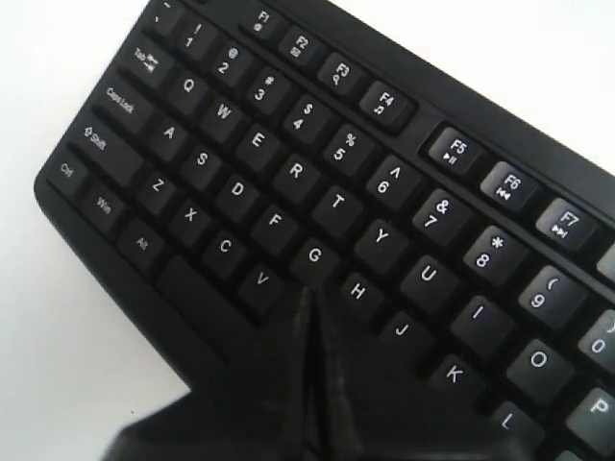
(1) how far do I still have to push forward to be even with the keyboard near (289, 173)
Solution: 2.5in along the approach axis.
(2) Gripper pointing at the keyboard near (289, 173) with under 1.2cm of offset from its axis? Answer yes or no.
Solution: No.
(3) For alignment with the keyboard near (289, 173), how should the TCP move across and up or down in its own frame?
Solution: Shift 0.3in left and 1.1in up.
